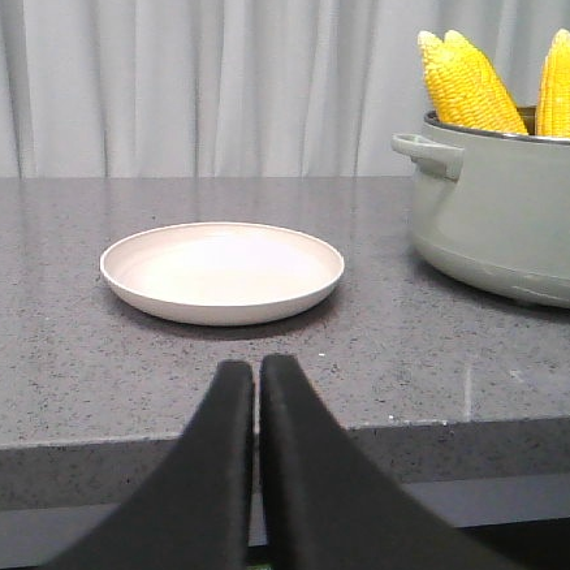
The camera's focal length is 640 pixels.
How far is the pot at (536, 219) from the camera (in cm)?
47.7
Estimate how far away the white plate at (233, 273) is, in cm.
51.1
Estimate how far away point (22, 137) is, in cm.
91.9
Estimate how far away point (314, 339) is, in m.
0.454
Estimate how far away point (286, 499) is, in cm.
7.7
